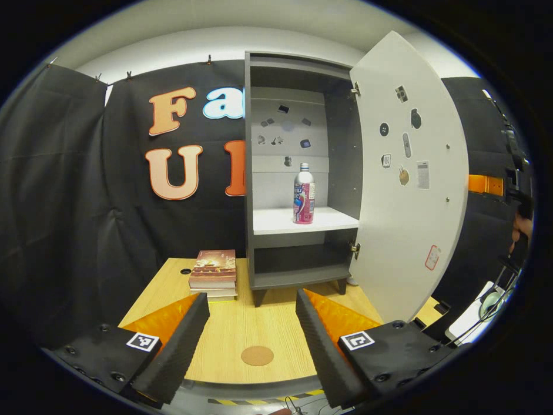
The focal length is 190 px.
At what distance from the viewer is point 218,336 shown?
43.1cm

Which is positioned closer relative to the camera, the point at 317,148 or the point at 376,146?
the point at 376,146

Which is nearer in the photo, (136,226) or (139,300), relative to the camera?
(139,300)

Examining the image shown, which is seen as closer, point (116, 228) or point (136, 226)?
point (116, 228)

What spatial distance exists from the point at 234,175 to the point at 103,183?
0.750 meters

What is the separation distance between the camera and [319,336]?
80 millimetres

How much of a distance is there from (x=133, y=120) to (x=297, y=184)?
1024 mm

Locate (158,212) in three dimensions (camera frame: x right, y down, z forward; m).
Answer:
(-0.649, 0.030, 0.891)

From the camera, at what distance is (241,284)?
0.753 m

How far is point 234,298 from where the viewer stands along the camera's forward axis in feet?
2.106

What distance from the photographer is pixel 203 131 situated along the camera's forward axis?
0.862 meters

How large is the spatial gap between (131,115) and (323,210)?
1.211 metres

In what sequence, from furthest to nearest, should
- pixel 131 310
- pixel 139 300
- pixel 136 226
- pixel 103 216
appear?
pixel 136 226
pixel 103 216
pixel 139 300
pixel 131 310

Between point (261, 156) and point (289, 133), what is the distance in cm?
17.6

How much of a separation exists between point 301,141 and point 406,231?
1.982ft

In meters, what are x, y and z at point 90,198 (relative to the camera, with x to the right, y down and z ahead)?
(-0.935, -0.060, 0.604)

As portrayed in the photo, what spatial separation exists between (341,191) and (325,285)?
0.443m

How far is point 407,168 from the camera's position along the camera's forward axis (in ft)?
1.198

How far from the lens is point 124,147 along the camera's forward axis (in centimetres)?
75.7

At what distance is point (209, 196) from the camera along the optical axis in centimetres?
92.3

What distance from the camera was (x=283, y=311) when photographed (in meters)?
0.574

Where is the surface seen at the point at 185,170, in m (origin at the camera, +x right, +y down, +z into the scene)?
(-0.463, -0.220, 0.875)

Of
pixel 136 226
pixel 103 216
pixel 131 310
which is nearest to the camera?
pixel 131 310
